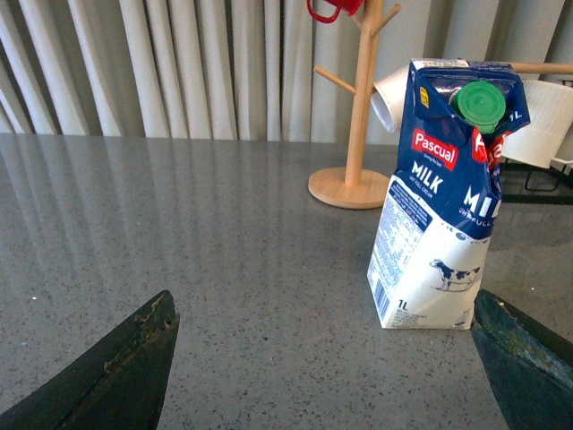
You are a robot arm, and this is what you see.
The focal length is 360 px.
### left/right distance from the fingertips to the wooden mug tree located at column 351, row 187
8.5 cm right

### Would a 52 cm advance of the TCP along its approach vector fall short of the wooden mug tree located at column 351, row 187? Yes or no?
No

